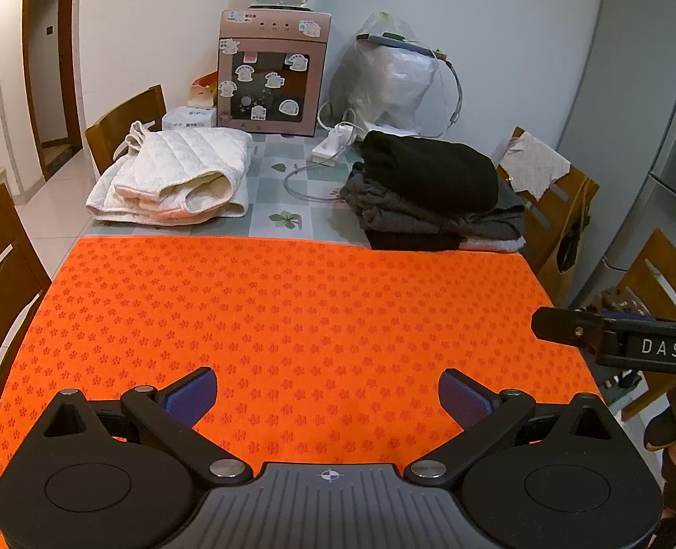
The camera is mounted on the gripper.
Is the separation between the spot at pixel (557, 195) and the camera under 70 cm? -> no
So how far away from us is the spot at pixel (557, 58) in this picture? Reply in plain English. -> Maybe 98.4 cm.
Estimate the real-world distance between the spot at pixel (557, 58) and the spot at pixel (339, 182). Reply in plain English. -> Roughly 119.0 cm.
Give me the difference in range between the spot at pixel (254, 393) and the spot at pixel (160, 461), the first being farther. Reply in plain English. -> 26.4 cm behind.
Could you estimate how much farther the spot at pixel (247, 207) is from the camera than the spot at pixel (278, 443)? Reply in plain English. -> by 26.7 cm
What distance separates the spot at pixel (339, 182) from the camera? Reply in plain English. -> I'd say 68.5 cm.
